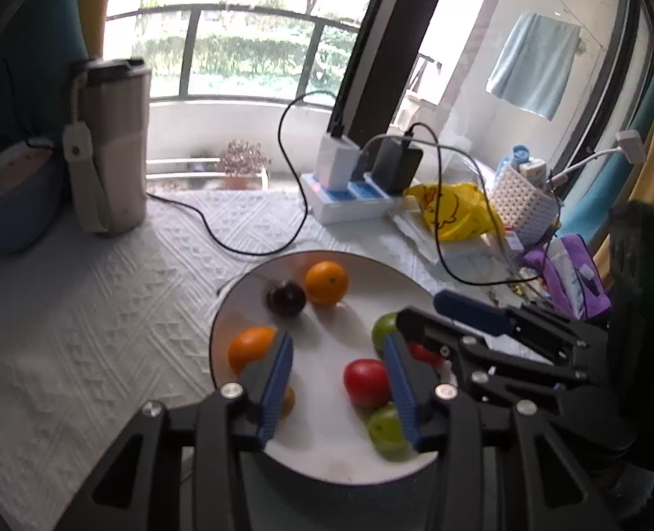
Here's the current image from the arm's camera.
**What distance is the red tomato at (366, 381) from the camera at? Answer 'skip' if you can't see it.**
Somewhere near 14.6 centimetres.

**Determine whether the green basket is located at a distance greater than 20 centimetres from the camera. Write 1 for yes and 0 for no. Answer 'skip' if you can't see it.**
skip

**Measure the straight-line distance from the point at (239, 65) to the dark plum at (285, 298). Answer 'skip' if you can't see it.**
Straight line: 172.2 centimetres.

**If you measured from the camera, would the point at (505, 75) or the white basket be closer? Answer 'skip' if you can't see it.**
The white basket is the nearer one.

**Does the photo show an orange? Write 1 for yes and 0 for no.**
1

**how far is it the point at (392, 88) to the point at (389, 396)**
Close to 37.3 centimetres.

**distance camera the point at (465, 224)**
About 27.8 centimetres from the camera.

